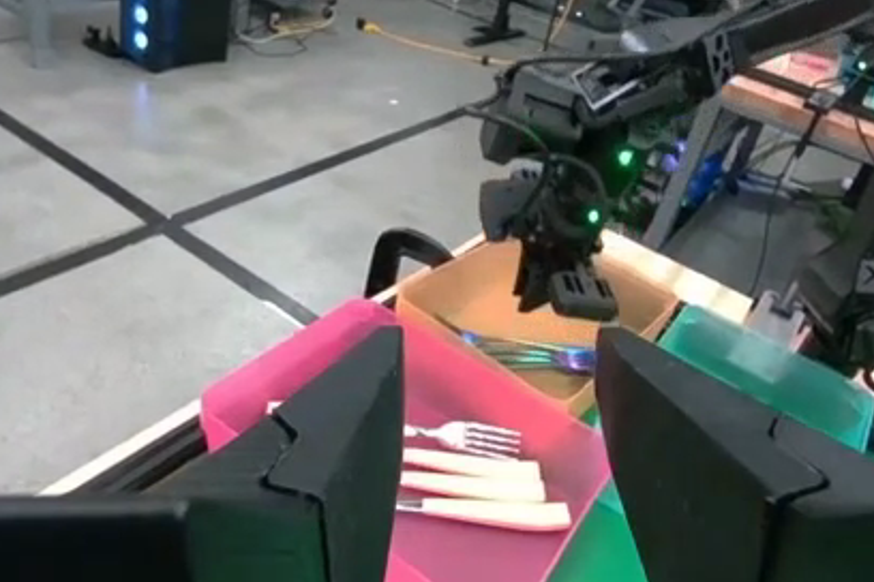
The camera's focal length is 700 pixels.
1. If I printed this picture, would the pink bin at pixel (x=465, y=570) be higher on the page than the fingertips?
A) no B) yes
A
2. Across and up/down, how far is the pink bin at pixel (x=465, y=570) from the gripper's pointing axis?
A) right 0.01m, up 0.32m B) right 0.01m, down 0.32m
B
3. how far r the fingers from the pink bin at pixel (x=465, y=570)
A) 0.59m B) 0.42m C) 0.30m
B
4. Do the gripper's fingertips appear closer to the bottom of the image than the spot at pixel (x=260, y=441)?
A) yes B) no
B
